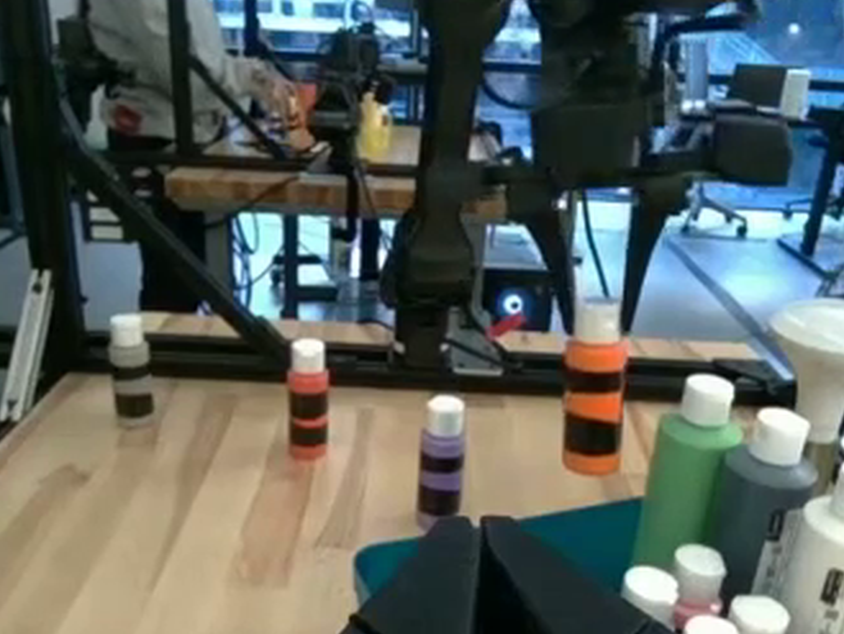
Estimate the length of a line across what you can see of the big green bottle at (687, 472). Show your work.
Actual size ≈ 3.8 cm
Edges: (652, 464), (717, 479)
Size in pixels = √((717 - 652)² + (479 - 464)²) = 67 px
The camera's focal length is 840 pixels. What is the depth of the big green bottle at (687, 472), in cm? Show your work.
Depth = focal length × actual size / size in pixels = 840 × 3.8 / 67 = 47.6 cm
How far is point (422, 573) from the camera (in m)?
0.086
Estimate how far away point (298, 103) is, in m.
1.651
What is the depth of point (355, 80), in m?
1.734
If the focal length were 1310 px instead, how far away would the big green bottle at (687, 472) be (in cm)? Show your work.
Depth = focal length × actual size / size in pixels = 1310 × 3.8 / 67 = 74.3 cm
